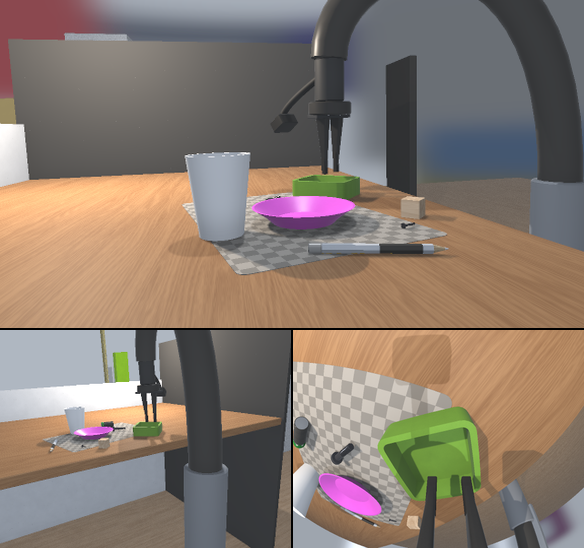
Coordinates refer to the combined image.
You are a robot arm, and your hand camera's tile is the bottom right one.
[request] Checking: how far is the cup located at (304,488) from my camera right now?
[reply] 5.9 inches
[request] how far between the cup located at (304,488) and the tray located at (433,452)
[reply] 10.3 inches
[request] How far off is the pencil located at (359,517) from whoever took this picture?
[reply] 11.6 inches
